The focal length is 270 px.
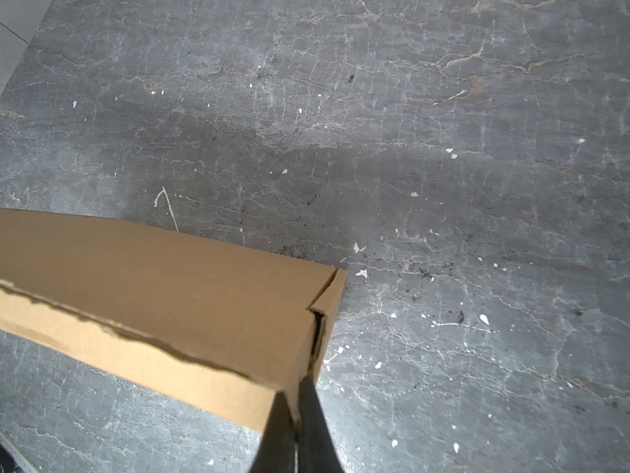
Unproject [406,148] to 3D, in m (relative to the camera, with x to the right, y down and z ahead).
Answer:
(0.093, -0.085, 0.280)

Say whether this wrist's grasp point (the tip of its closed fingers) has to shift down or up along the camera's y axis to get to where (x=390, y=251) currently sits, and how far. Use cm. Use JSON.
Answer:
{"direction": "up", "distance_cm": 3.6}

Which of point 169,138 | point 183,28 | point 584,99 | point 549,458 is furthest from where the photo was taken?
point 183,28

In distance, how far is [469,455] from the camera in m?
0.23

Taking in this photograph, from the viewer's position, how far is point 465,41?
0.29 metres

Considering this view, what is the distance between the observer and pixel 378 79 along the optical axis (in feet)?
0.97

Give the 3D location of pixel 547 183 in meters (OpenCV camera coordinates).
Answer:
(0.212, -0.046, 0.258)

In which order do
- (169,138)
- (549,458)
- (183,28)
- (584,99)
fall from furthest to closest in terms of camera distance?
1. (183,28)
2. (169,138)
3. (584,99)
4. (549,458)

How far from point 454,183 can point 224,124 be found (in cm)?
26.3

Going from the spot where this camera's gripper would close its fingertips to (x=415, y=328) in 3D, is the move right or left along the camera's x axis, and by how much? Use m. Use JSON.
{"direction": "right", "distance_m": 0.100}

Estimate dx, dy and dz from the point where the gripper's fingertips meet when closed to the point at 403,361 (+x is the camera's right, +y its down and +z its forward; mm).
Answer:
(88, 58, 157)

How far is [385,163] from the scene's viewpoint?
28.1 centimetres

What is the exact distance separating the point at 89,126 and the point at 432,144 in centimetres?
43.9

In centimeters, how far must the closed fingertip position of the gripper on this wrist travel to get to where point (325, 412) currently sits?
19.1

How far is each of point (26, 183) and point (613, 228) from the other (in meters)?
0.68

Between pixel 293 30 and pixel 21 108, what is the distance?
1.389 feet

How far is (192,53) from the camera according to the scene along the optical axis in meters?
0.34

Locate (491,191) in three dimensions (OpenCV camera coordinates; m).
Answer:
(0.167, -0.040, 0.263)

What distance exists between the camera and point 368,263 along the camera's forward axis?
0.27 meters

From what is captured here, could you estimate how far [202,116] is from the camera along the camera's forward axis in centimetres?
32.2

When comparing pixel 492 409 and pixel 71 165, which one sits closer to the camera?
pixel 492 409

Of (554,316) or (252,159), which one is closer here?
(554,316)

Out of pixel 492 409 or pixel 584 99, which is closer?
pixel 492 409

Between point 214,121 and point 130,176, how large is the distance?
12.7cm

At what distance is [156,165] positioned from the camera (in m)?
0.32

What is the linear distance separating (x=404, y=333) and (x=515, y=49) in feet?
0.94

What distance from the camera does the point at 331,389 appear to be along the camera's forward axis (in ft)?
0.84
